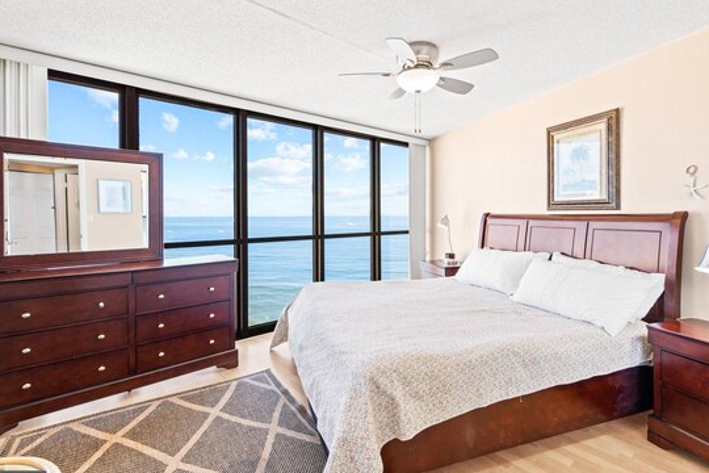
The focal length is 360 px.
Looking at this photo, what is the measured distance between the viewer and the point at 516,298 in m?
2.95

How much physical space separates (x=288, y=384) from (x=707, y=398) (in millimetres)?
2670

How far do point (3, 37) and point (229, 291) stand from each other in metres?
2.36

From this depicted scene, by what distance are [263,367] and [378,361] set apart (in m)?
1.90

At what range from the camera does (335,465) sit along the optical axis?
1.60 meters

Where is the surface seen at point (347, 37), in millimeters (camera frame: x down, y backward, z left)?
(-1359, -2426, 45)

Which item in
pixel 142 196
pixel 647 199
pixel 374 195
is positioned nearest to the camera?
pixel 647 199

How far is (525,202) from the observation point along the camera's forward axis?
3.82 meters

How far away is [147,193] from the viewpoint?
10.6 ft

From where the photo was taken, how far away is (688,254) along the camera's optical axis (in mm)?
2421

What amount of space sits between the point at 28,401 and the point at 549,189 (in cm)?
438

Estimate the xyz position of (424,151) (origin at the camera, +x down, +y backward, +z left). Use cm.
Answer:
(-133, -558, -111)

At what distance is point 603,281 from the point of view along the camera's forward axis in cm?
246

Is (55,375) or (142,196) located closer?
(55,375)

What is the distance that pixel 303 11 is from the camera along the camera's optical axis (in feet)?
6.98

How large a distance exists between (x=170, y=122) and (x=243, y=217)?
143 centimetres

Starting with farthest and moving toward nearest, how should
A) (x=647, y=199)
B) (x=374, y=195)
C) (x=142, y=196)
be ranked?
(x=374, y=195) > (x=142, y=196) > (x=647, y=199)

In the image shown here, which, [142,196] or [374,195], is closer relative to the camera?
[142,196]

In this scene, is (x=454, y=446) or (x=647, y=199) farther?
(x=647, y=199)

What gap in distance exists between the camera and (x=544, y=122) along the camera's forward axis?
3.51 metres

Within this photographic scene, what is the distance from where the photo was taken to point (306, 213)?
4.75 meters

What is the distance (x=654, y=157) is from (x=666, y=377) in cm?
159

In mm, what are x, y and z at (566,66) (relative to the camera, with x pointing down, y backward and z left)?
(-1396, -2822, -1740)
